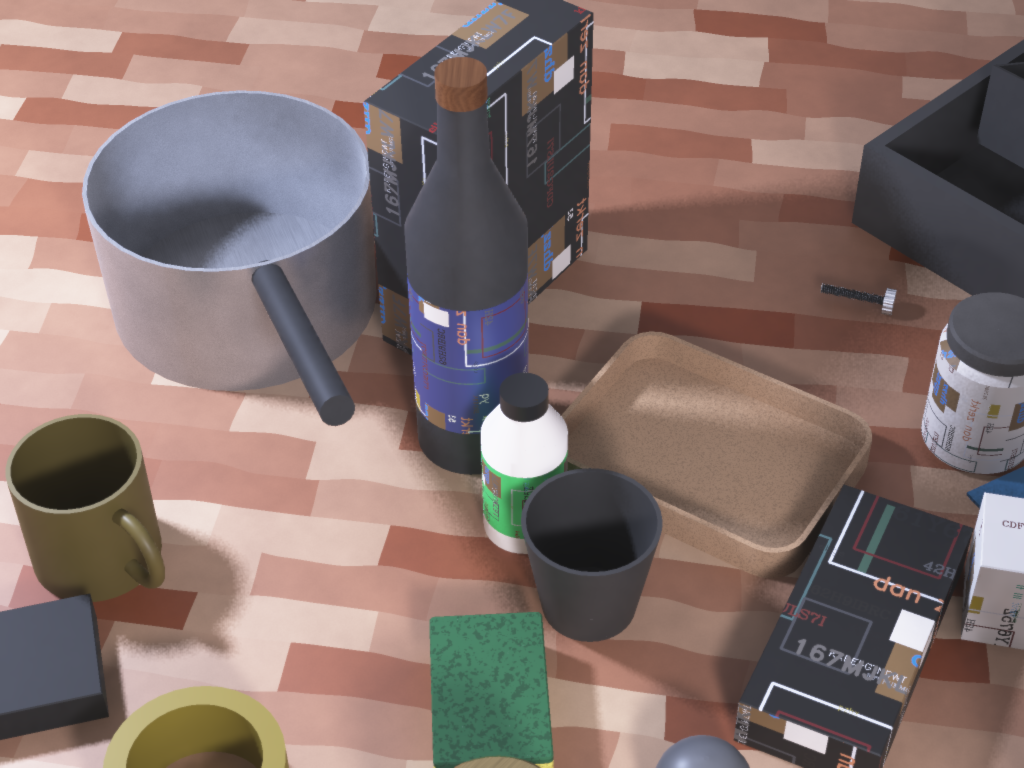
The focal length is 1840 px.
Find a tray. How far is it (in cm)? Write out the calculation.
Location: (719, 449)
Endpoints: (583, 390), (831, 507)
Span in pixels = √((831 - 583)² + (507 - 390)²) = 274 px
True span ≈ 18.9 cm
Distance from the camera = focal length · true span / span in pixels = 1840 · 18.9 / 274 = 126.9 cm
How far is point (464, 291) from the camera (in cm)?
111.7
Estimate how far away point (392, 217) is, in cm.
123.1
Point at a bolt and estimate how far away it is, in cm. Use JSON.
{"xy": [863, 296], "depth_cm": 133.9}
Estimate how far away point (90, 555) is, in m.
1.131
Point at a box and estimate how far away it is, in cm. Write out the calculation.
Location: (853, 635)
Endpoints: (785, 606), (924, 662)
Span in pixels = √((924 - 785)² + (662 - 606)²) = 150 px
True span ≈ 8.7 cm
Distance from the camera = focal length · true span / span in pixels = 1840 · 8.7 / 150 = 106.7 cm
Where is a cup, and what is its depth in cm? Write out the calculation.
Location: (590, 540)
Endpoints: (556, 630), (608, 470)
Span in pixels = √((608 - 556)² + (630 - 470)²) = 168 px
True span ≈ 10.4 cm
Distance from the camera = focal length · true span / span in pixels = 1840 · 10.4 / 168 = 113.9 cm
